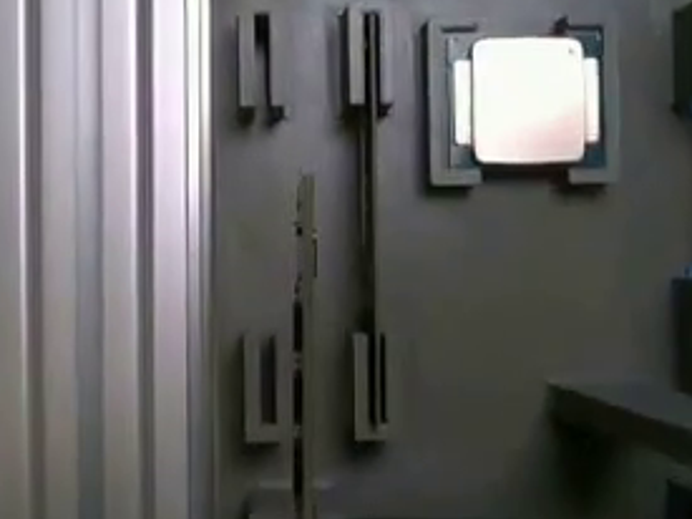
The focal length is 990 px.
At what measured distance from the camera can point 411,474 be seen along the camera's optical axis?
348 mm

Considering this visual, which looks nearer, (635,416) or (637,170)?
(635,416)

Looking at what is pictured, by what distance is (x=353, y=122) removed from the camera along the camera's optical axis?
13.85 inches

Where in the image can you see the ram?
(300, 353)

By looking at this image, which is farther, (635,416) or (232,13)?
(232,13)

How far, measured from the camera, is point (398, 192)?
353 millimetres

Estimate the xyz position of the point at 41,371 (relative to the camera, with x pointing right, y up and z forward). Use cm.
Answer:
(-10.8, -4.0, 34.0)

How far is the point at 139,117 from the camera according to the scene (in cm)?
35.1

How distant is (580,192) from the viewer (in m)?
0.36

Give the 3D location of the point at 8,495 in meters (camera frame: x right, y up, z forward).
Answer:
(-0.119, -0.084, 0.336)

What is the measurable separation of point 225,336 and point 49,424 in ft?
0.23

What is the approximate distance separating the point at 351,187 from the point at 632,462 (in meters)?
0.14

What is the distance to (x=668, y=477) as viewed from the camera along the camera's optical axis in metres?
0.36

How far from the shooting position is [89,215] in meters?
0.35

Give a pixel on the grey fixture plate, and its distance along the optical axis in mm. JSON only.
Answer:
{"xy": [499, 348], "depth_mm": 355}

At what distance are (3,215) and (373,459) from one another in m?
0.16

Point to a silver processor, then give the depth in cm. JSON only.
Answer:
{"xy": [527, 102], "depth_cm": 34.6}

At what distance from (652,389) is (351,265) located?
0.11 meters

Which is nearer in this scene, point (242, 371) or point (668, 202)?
point (242, 371)

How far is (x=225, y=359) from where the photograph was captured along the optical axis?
34.5 centimetres
